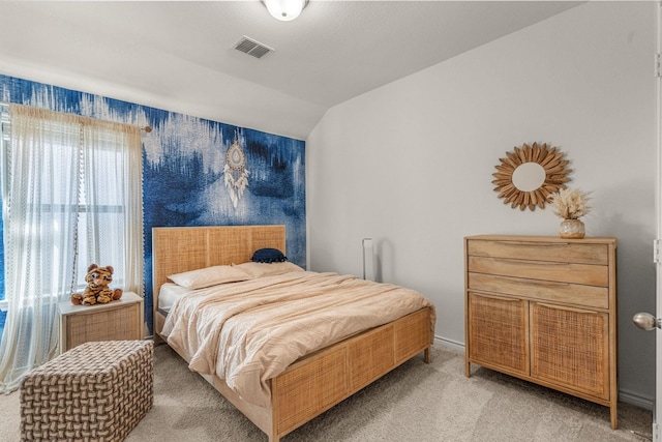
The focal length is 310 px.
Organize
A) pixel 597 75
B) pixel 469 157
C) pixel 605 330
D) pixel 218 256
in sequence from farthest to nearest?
pixel 218 256, pixel 469 157, pixel 597 75, pixel 605 330

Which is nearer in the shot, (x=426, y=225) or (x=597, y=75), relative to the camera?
(x=597, y=75)

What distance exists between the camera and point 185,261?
345 cm

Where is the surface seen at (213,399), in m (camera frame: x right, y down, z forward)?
(-0.84, 1.27, 2.24)

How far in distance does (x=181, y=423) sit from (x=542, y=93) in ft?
11.7

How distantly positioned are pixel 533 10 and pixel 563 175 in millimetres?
1285

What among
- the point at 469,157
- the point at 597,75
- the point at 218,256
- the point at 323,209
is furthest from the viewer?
the point at 323,209

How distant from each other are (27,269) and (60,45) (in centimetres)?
183

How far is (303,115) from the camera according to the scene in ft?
14.0

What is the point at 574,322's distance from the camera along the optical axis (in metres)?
2.03

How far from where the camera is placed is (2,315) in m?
2.55

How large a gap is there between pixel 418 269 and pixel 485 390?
1.29 m

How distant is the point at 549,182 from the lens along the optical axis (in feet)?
8.20

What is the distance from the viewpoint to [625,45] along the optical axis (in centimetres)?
219

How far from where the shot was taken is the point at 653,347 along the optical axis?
6.86 ft

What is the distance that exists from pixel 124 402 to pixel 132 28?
8.84 feet

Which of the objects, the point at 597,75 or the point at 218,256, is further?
the point at 218,256

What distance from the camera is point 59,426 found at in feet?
5.60

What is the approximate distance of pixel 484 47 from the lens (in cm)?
285

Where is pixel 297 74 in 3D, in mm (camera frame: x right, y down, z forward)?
(-357, -1558, 3324)

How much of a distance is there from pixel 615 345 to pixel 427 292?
1570 mm

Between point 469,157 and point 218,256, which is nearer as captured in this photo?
point 469,157

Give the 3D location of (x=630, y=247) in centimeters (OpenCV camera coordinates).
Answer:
(207, 19, 217)
